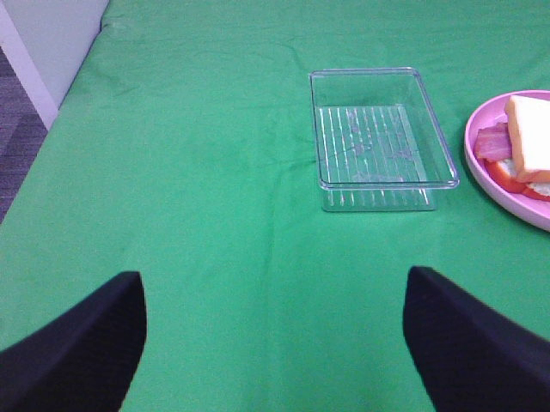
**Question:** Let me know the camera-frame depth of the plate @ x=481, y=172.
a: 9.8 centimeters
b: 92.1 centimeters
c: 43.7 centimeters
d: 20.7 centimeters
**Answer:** c

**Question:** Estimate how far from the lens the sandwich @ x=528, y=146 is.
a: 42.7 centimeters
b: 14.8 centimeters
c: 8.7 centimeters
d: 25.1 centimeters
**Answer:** a

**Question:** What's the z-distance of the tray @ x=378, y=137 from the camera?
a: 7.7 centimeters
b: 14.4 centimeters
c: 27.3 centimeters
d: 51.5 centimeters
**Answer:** d

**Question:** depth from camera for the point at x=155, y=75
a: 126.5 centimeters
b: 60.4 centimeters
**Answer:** b

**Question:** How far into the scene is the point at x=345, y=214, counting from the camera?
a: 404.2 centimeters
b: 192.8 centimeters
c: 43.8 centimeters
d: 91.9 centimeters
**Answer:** c

